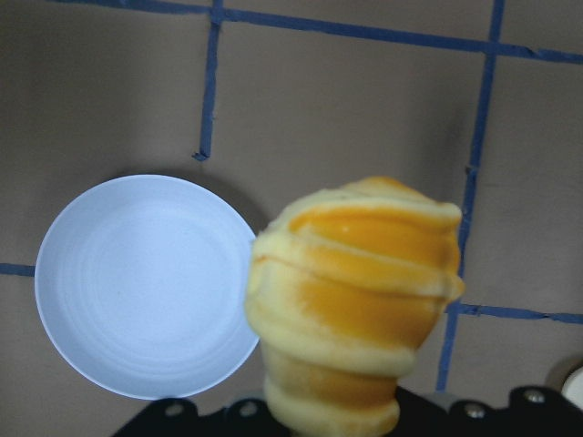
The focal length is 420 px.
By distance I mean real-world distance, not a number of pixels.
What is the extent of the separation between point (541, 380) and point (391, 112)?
0.305m

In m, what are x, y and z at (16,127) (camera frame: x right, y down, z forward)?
(-0.246, -0.077, 0.368)

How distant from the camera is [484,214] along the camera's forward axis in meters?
0.393

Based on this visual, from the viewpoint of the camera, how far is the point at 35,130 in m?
0.368

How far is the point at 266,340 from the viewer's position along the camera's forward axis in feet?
0.347

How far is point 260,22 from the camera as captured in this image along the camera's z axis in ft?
1.188

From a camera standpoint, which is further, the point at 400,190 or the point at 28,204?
the point at 28,204

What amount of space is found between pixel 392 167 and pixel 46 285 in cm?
32.3

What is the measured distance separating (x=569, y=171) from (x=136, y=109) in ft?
1.308

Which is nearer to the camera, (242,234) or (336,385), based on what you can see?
(336,385)

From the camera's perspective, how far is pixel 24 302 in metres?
0.389

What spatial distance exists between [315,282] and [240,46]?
31.2 cm

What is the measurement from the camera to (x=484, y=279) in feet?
1.317

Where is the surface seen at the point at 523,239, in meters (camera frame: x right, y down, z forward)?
(0.214, 0.023, 0.398)

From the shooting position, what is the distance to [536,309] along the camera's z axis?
40.8 cm

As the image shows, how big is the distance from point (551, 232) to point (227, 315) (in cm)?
31.6

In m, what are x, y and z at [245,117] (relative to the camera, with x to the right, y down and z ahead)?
(-0.046, -0.087, 0.372)

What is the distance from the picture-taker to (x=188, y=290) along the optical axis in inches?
15.33

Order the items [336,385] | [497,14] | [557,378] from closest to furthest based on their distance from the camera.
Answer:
[336,385] → [497,14] → [557,378]

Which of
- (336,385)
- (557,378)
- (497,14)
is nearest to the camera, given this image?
(336,385)

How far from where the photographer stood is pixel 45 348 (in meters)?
0.395

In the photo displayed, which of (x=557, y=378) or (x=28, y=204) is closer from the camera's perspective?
(x=28, y=204)

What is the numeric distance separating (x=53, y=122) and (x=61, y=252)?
11.4 centimetres
